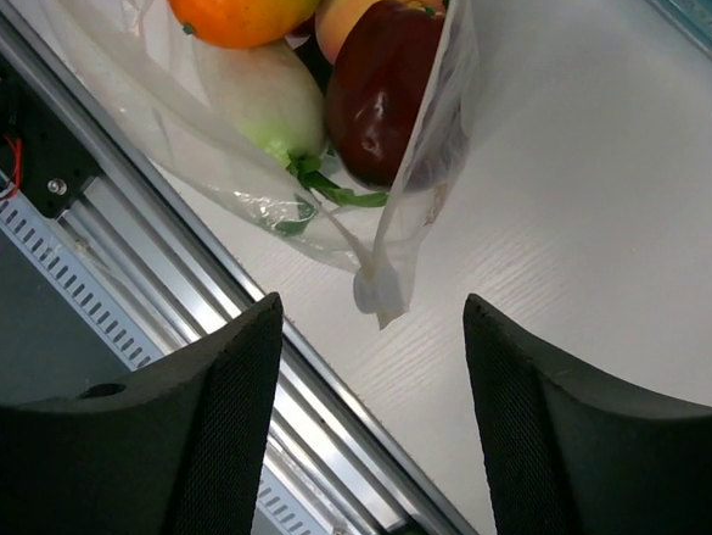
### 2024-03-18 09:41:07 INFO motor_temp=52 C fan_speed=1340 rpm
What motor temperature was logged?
52 C

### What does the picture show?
A robot gripper's two black fingers point toward a translucent plastic bag of produce on a white surface beside metal rails.

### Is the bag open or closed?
Open

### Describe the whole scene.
A clear plastic bag holding an orange fruit, a dark reddish-brown glossy item and a pale green-white item with leafy green bits sits on a white surface. Silver metal rails run diagonally along the left, next to a slotted strip and a dark area. Two black gripper fingers reach in from the bottom.

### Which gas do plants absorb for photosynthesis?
Carbon dioxide

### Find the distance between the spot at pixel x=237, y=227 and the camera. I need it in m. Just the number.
0.402

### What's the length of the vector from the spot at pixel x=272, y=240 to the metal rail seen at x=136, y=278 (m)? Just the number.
0.137

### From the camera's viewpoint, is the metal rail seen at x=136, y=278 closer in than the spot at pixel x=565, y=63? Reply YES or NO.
NO

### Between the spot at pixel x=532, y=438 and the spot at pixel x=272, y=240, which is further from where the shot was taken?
spot at pixel x=272, y=240

